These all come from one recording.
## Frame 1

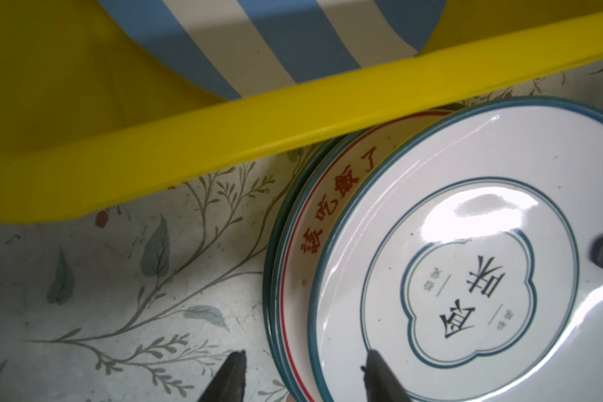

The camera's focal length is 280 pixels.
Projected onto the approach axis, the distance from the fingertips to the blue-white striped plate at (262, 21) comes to 97 mm.
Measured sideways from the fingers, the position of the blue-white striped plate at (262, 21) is 17 mm to the left.
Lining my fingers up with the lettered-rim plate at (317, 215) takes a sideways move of 10 mm to the right.
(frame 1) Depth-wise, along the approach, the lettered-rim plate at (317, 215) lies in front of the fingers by 66 mm.
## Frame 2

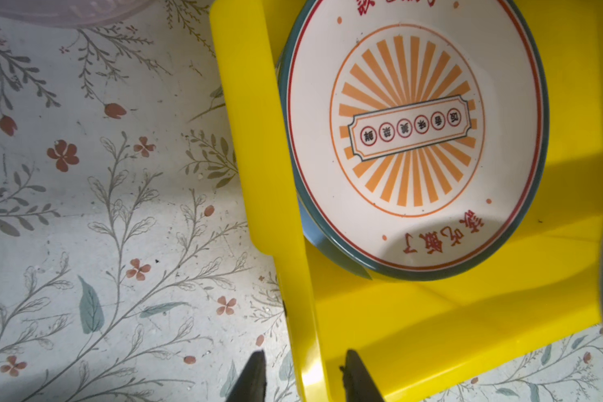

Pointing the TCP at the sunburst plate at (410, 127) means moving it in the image up.
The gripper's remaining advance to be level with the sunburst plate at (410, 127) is 137 mm.
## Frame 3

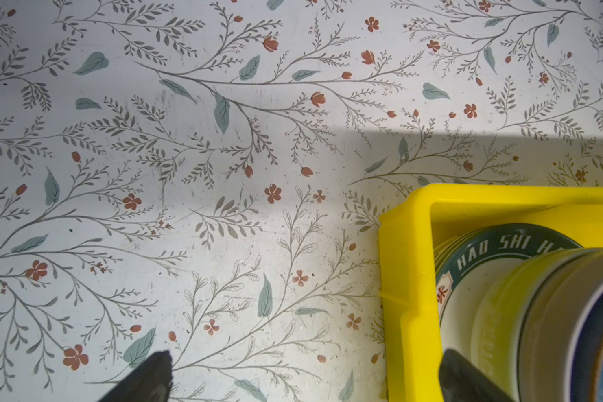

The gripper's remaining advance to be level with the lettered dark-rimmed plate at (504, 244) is 138 mm.
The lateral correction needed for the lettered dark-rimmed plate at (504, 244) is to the right.
